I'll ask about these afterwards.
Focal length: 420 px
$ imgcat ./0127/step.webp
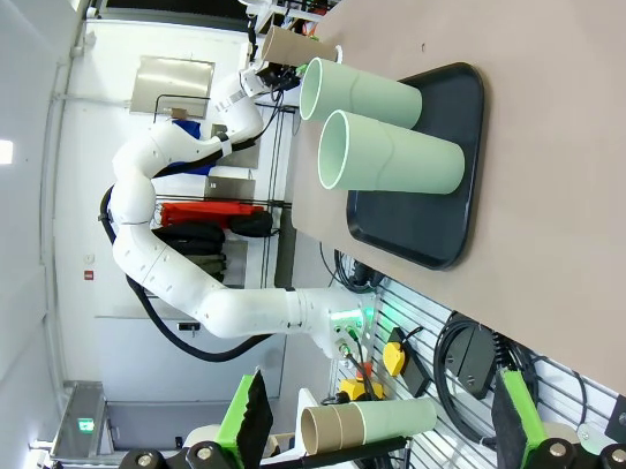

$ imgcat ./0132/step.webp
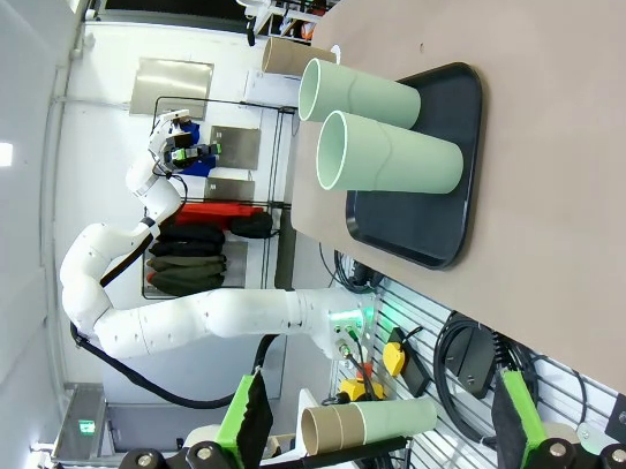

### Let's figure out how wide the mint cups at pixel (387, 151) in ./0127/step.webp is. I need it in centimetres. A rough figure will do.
8

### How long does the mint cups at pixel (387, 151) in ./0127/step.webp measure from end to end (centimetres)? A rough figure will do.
18

